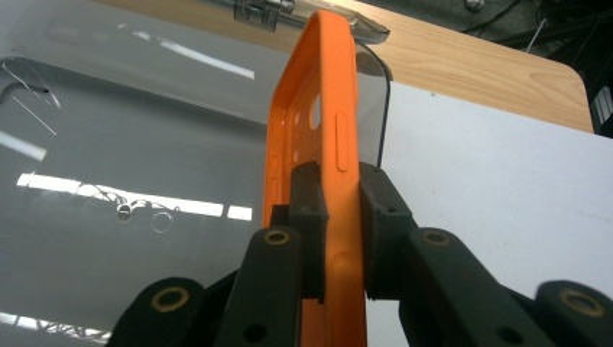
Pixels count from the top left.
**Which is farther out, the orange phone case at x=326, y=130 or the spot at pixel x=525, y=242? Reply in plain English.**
That would be the spot at pixel x=525, y=242.

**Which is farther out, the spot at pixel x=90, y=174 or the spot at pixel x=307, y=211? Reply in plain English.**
That would be the spot at pixel x=90, y=174.

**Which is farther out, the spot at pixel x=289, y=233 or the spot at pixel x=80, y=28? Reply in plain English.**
That would be the spot at pixel x=80, y=28.

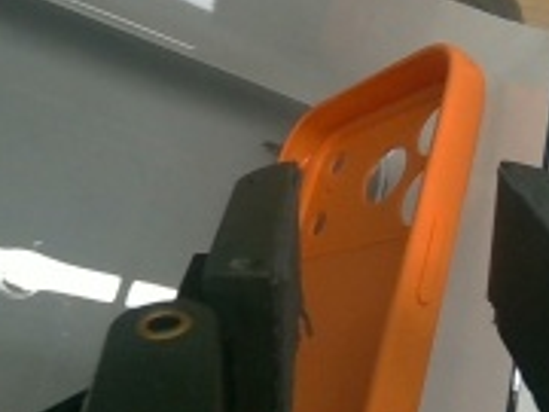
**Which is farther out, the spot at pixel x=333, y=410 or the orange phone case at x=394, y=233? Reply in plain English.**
That would be the orange phone case at x=394, y=233.

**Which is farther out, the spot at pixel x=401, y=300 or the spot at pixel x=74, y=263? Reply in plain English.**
That would be the spot at pixel x=74, y=263.

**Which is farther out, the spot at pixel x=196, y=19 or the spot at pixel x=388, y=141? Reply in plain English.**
That would be the spot at pixel x=196, y=19.

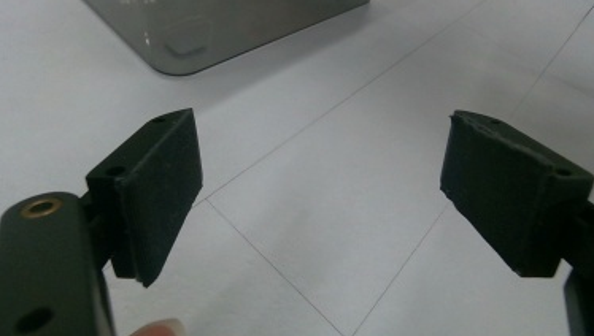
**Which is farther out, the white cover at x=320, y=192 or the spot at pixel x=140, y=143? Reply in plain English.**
That would be the white cover at x=320, y=192.

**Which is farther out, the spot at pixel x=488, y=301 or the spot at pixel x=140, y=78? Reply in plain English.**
That would be the spot at pixel x=140, y=78.

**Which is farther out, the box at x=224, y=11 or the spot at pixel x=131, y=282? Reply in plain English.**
That would be the box at x=224, y=11.

